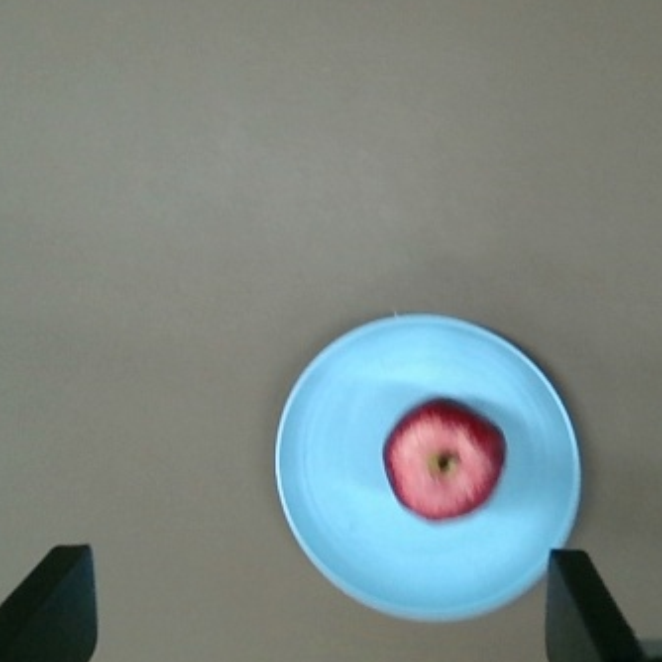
Who's farther from the camera here, the apple or the blue plate?
The blue plate is the more distant one.
For the blue plate, is its width over 79 mm? (Y/N)
Y
For a two-finger grasp, how wide is the apple (millimeters)? No need to be exact.
68 mm or so.
The apple located at (444,452) and the blue plate located at (413,567): distance (millimeters)? No need to be exact.
It's about 122 mm.
